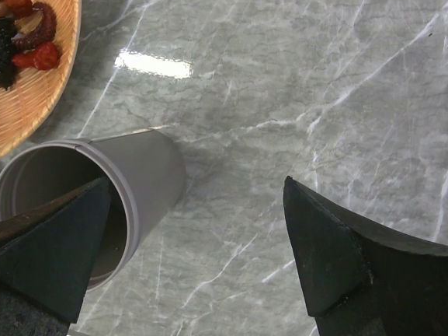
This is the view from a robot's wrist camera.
The food near (43, 34), left of the hand or right of it?
Answer:
Left
How far ahead of your fingertips is the orange woven plate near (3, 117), counting only the way the gripper faces?
Answer:
6.6 inches
Distance the end effector must still advance to draw level with the food near (43, 34)?
Answer:
8.6 inches
